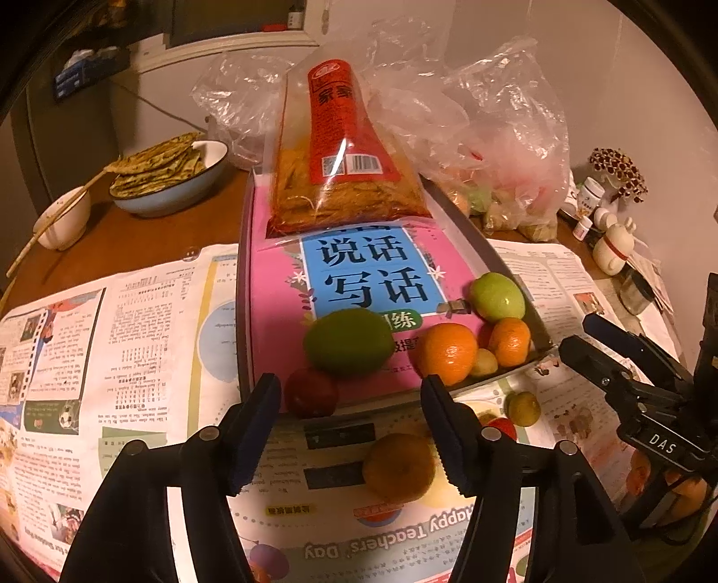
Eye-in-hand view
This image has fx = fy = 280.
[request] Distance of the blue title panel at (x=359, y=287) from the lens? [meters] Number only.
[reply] 0.228
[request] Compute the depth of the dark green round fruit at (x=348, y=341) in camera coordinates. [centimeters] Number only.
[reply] 15.4
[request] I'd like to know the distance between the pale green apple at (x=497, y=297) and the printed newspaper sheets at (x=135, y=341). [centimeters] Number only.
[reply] 29.9
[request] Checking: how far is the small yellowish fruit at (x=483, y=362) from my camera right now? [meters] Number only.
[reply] 0.172
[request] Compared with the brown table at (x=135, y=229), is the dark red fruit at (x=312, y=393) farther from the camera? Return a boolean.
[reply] false
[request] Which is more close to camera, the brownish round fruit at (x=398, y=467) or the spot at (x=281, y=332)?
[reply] brownish round fruit at (x=398, y=467)
